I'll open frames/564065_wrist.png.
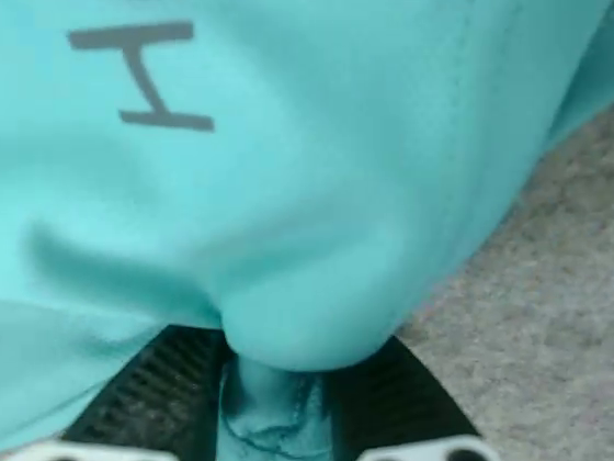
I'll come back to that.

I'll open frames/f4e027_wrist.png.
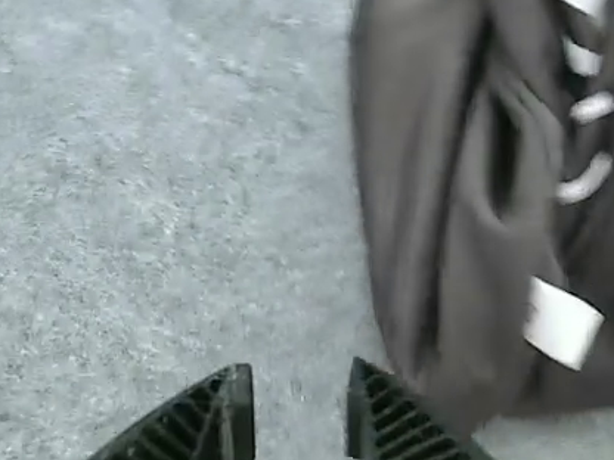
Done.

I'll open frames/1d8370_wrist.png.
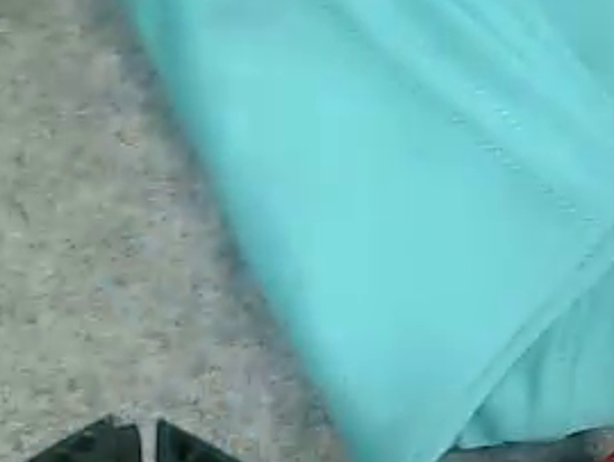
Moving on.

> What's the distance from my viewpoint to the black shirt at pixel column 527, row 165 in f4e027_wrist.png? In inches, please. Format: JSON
{"result_in": 7.8}
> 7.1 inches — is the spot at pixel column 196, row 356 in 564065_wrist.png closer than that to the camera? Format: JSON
{"result": true}
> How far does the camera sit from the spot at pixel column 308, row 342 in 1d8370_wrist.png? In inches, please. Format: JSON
{"result_in": 9.1}
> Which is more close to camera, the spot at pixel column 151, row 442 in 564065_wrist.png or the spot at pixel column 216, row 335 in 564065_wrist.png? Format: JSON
{"result": "spot at pixel column 151, row 442 in 564065_wrist.png"}
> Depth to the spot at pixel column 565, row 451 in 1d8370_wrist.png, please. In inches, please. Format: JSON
{"result_in": 10.3}
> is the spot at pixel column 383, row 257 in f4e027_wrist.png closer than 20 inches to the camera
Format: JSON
{"result": true}
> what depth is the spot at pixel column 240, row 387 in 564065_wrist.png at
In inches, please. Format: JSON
{"result_in": 4.5}
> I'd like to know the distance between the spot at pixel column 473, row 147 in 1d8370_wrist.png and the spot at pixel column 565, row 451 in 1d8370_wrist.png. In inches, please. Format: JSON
{"result_in": 3.4}
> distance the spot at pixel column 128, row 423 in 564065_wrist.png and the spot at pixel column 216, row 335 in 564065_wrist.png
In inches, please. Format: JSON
{"result_in": 1.2}
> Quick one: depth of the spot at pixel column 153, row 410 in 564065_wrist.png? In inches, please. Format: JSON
{"result_in": 3.5}
